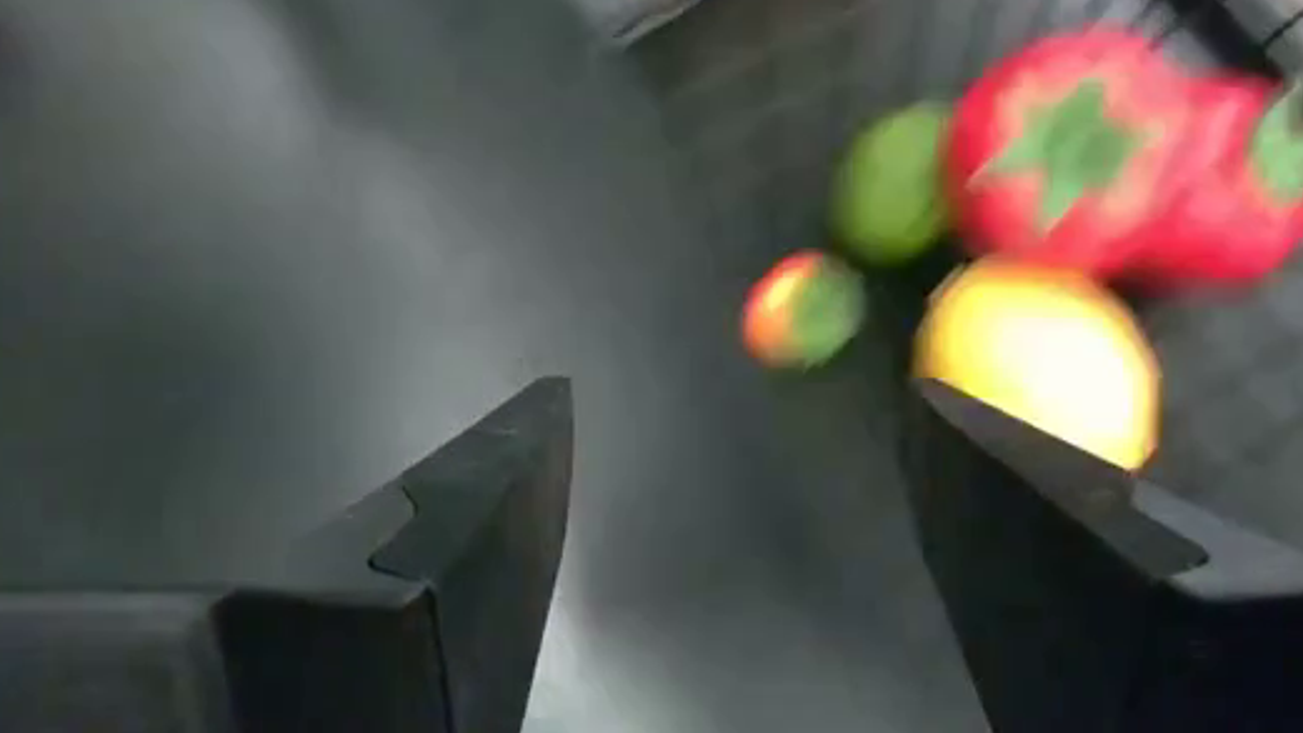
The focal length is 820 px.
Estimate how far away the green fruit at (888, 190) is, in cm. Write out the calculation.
Actual size ≈ 5.0 cm
Edges: (887, 263), (891, 113)
Size in the image = √((891 - 887)² + (263 - 113)²) = 150 px
Distance from the camera = focal length · actual size / size in the image = 820 · 5.0 / 150 = 27.3 cm
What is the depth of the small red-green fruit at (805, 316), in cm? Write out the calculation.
Actual size ≈ 3.9 cm
Edges: (805, 253), (805, 366)
Size in the image = 366 - 253 = 113 px
Distance from the camera = focal length · actual size / size in the image = 820 · 3.9 / 113 = 28.3 cm
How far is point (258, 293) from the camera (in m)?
0.308
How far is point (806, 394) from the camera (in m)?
0.294
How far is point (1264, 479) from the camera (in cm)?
28.3
